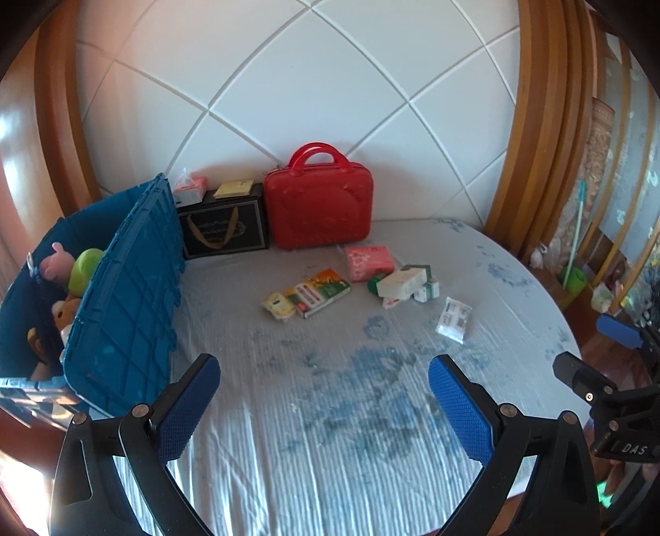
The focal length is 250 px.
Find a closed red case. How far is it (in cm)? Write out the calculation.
Pixel: (319, 203)
Opposite edges: (264, 200), (374, 188)
Apparent size = sqrt((374 - 264)^2 + (200 - 188)^2) = 111 px
Real size: about 30.0 cm
Distance from the camera = focal length * real size / apparent size = 250 * 30.0 / 111 = 67.6 cm
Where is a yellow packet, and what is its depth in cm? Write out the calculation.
Pixel: (279, 306)
Opposite edges: (269, 296), (290, 317)
Apparent size = sqrt((290 - 269)^2 + (317 - 296)^2) = 30 px
Real size: about 7.1 cm
Distance from the camera = focal length * real size / apparent size = 250 * 7.1 / 30 = 59.2 cm
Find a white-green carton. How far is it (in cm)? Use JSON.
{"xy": [403, 281], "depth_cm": 55.7}
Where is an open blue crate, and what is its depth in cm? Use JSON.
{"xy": [120, 285], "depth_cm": 26.7}
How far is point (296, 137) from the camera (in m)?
0.66
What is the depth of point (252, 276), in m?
0.68
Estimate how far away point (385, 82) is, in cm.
57.1
